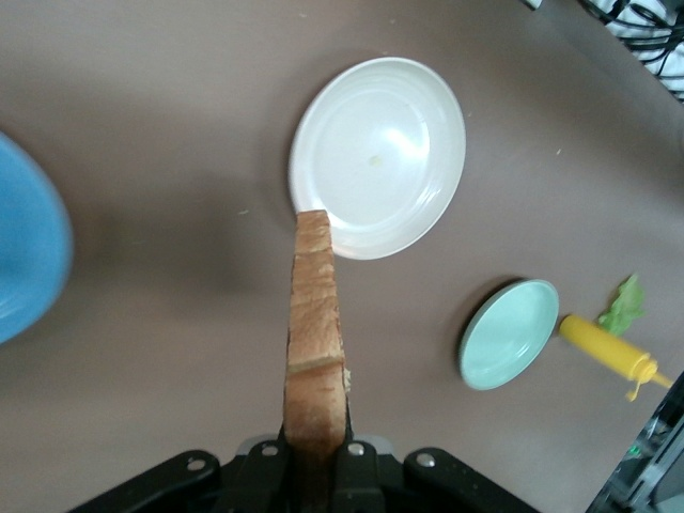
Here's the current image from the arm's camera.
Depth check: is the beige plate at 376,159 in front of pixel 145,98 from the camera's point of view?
No
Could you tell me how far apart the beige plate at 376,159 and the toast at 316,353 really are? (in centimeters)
Around 32.7 cm, point to point.
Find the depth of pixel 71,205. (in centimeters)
32.2 cm or so.
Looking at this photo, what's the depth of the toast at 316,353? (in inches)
The toast at 316,353 sits about 5.1 in away.
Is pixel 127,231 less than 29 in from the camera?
Yes
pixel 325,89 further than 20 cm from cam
Yes
